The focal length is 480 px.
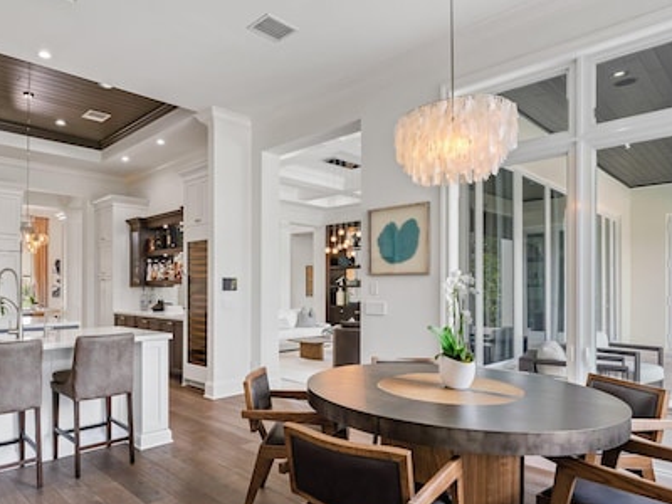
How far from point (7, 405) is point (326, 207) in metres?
9.62

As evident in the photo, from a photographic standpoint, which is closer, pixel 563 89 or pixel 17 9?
pixel 17 9

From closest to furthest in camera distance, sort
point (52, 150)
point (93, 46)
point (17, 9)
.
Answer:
point (17, 9)
point (93, 46)
point (52, 150)

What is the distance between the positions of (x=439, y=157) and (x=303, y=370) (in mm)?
5305

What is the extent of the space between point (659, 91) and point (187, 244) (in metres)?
4.80

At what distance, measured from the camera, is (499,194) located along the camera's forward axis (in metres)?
4.30

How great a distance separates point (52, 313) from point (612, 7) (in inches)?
377

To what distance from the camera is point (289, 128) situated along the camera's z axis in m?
5.49

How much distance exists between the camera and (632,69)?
11.9 feet

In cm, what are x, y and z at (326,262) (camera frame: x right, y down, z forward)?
(-31, 30, 1210)

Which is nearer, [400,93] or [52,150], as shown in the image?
[400,93]

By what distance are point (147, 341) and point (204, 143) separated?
3776 millimetres

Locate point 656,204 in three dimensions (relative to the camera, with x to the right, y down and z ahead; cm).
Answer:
(232, -33, 405)

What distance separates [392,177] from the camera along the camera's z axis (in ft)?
14.9

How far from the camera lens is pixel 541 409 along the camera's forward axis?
2.12m

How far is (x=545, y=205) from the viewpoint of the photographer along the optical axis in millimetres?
4031

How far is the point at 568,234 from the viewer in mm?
3769

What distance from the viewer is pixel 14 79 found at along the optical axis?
484 centimetres

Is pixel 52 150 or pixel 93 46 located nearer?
pixel 93 46

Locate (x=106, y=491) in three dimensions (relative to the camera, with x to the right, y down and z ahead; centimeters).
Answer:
(-144, 151, 273)

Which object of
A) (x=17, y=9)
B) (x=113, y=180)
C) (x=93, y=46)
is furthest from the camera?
(x=113, y=180)

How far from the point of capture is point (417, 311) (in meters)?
4.33

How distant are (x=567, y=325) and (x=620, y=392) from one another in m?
1.01
